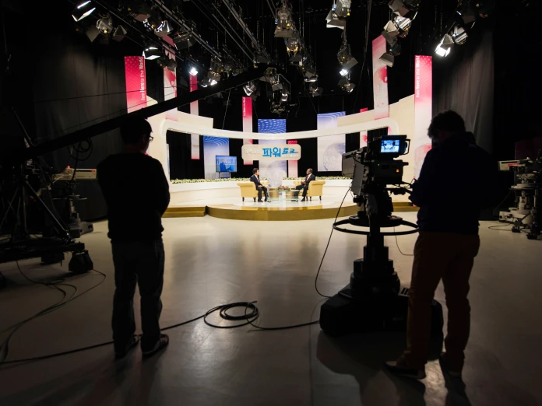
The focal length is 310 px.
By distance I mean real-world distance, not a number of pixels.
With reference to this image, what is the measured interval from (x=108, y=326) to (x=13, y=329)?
717 millimetres

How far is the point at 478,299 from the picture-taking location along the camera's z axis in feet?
8.98

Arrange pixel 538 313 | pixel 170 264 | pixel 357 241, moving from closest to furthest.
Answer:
pixel 538 313, pixel 170 264, pixel 357 241

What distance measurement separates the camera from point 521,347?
6.39ft

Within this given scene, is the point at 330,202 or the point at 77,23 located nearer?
the point at 77,23

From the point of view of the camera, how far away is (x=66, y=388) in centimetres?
166

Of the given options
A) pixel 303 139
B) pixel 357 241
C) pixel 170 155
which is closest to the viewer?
pixel 357 241

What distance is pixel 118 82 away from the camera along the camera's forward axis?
9067 millimetres

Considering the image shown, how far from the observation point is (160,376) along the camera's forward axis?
1727 mm

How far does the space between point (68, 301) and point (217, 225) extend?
432 cm

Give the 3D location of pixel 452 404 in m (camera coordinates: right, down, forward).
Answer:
(0.87, 0.97, 1.47)

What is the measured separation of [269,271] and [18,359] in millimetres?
2341

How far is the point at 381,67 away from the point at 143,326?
412 inches

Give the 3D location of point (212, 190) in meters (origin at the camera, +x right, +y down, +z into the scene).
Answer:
(-2.52, -0.51, 13.10)

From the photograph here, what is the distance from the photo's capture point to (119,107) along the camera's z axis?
354 inches

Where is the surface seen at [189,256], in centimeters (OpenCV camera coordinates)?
(-118, 77, 444)

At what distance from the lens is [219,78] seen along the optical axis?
9694 millimetres

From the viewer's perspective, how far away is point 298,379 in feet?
5.52

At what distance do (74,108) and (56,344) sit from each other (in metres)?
7.32

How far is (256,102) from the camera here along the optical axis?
53.9 ft

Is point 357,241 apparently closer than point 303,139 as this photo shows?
Yes

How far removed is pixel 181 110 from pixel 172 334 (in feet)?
37.7

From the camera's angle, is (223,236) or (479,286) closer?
(479,286)
